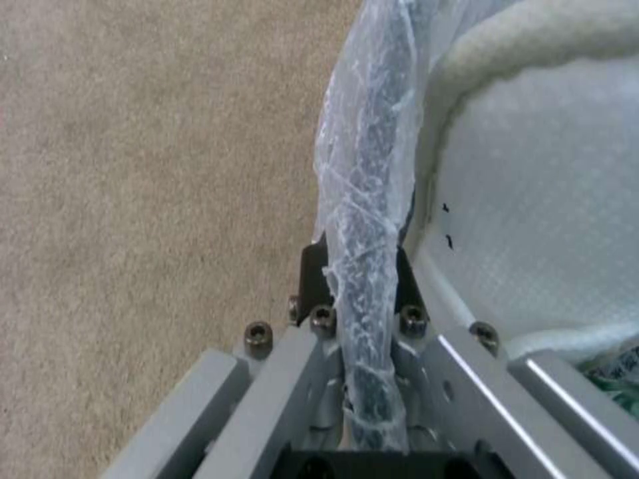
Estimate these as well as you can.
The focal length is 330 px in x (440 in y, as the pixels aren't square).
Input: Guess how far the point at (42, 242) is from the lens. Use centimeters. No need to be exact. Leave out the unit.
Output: 35
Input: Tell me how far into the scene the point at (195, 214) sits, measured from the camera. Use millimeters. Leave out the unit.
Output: 361
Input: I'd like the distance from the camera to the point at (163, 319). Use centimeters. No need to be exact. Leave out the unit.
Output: 34
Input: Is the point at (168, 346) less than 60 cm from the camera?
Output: yes
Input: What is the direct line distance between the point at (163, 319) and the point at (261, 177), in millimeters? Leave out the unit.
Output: 155
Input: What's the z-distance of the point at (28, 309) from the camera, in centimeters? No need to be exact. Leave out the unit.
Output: 34
